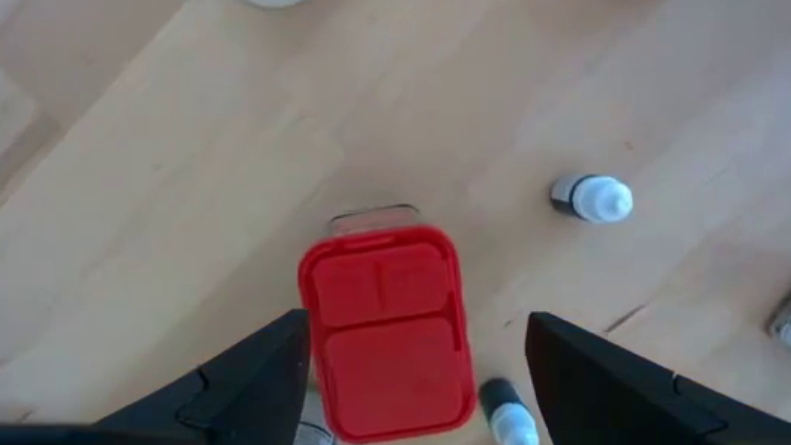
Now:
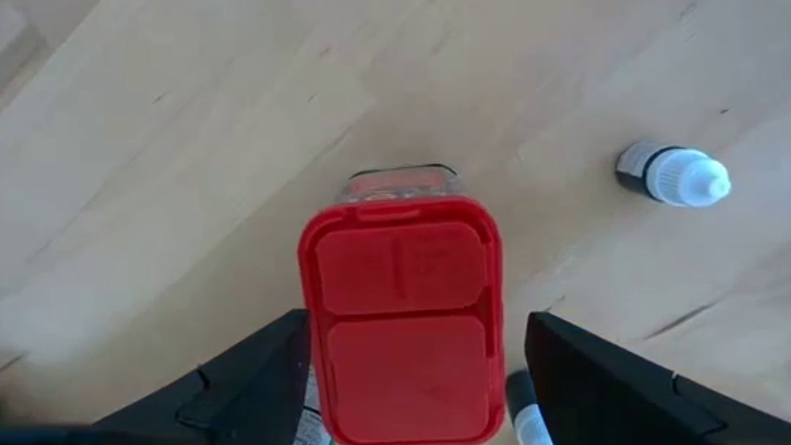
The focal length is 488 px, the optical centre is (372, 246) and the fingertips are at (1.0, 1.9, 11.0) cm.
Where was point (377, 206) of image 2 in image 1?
[358, 236]
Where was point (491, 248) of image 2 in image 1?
[450, 262]
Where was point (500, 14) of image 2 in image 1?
[443, 80]
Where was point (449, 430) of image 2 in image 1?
[431, 417]
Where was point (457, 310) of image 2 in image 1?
[428, 314]
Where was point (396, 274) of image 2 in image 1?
[377, 289]
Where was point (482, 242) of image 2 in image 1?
[443, 258]
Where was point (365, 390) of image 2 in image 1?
[360, 388]
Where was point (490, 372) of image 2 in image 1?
[458, 363]
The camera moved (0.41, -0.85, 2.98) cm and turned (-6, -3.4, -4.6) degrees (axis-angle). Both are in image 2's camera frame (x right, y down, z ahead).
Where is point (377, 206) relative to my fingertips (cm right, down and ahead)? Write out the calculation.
In image 1: (358, 236)
Lens distortion: small
Without the rotation = (358, 236) rotated by (6, 3.4, 4.6) degrees = (390, 185)
Parallax in y = 185 - 206 = -21 px
Pixels from centre = 185 - 246 = -61 px
Depth = (focal length * move down - pixels from centre * move ahead) / parallax = (488 * (-0.85) - (-61) * 2.98) / (-21) = (-414.8 - (-181.78)) / (-21) = -233.02 / (-21) = 11.1 cm
Right of the camera = (x - centre x) * depth / focal length = (377 - 372) * 11.1 / 488 = 0.1 cm
Down from the camera = (y - centre y) * depth / focal length = (206 - 246) * 11.1 / 488 = -0.9 cm
From the fingertips = (right, down, depth) - fingertips = (0.1, -0.9, 11.1) - (1.0, 1.9, 11.0) = (-0.9, -2.8, 0.1) cm
If I closed now, would that point be between the fingertips? no
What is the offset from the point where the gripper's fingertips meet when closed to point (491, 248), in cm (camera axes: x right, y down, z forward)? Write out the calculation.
In image 1: (450, 262)
Lens distortion: small
Without the rotation = (450, 262) rotated by (6, 3.4, 4.6) degrees = (481, 218)
Parallax in y = 218 - 248 = -30 px
Pixels from centre = 218 - 246 = -28 px
Depth = (focal length * move down - pixels from centre * move ahead) / parallax = (488 * (-0.85) - (-28) * 2.98) / (-30) = (-414.8 - (-83.44)) / (-30) = -331.36 / (-30) = 11.0 cm
Right of the camera = (x - centre x) * depth / focal length = (491 - 372) * 11.0 / 488 = 2.7 cm
Down from the camera = (y - centre y) * depth / focal length = (248 - 246) * 11.0 / 488 = 0.0 cm
From the fingertips = (right, down, depth) - fingertips = (2.7, 0.0, 11.0) - (1.0, 1.9, 11.0) = (1.7, -1.9, 0.0) cm
If I closed now, would that point be between the fingertips? maybe
